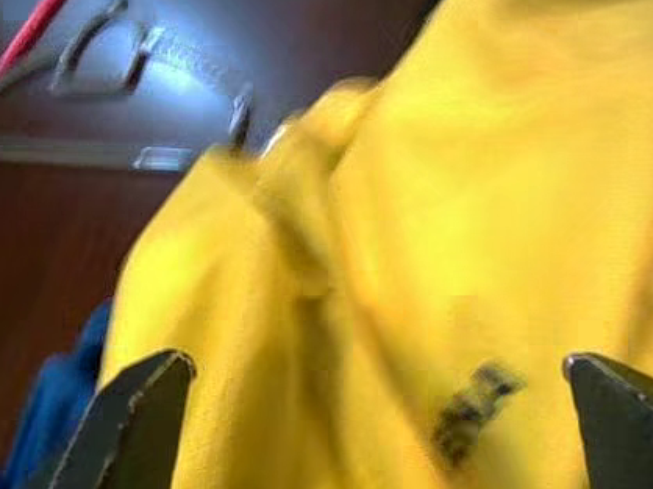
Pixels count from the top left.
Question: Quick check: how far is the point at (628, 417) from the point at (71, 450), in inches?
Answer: 3.0

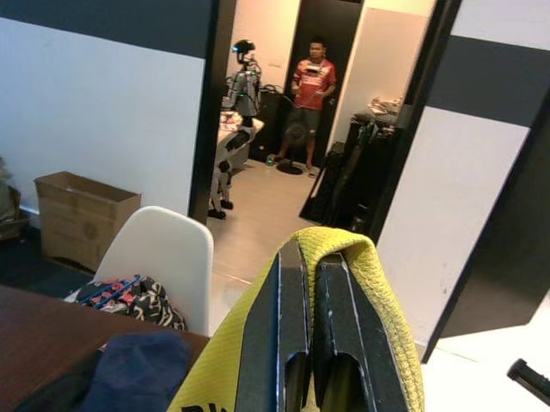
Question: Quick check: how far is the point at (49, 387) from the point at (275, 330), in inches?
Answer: 16.8

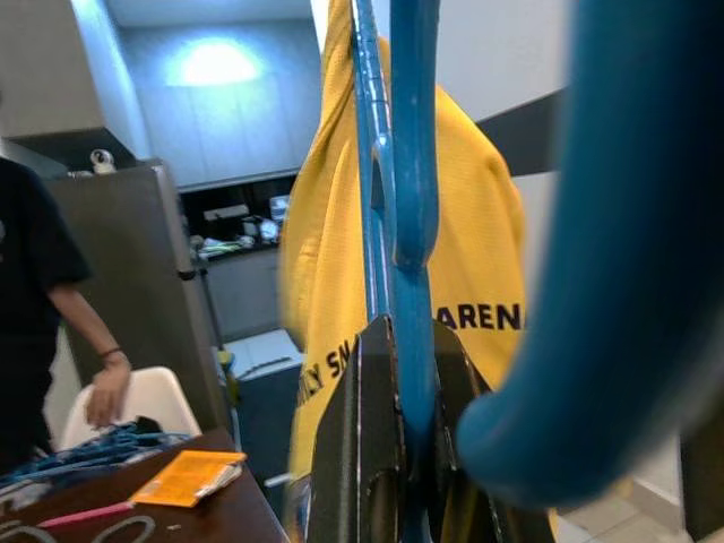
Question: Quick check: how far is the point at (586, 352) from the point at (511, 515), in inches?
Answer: 1.2

